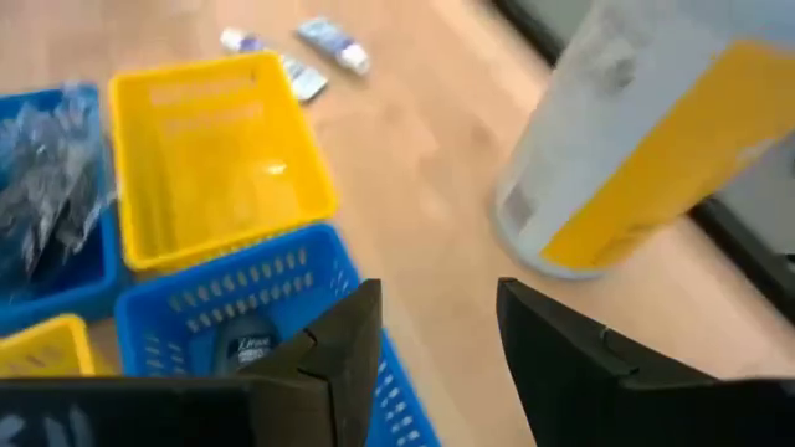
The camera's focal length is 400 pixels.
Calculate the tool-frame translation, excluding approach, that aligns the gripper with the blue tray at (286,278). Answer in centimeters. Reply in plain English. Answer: The in-plane displacement from the gripper axis to the blue tray at (286,278) amounts to 7.8 cm left and 5.9 cm down.
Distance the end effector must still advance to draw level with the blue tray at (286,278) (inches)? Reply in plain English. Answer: Along the tool axis, the blue tray at (286,278) sits beyond the tool tip by 4.6 in.
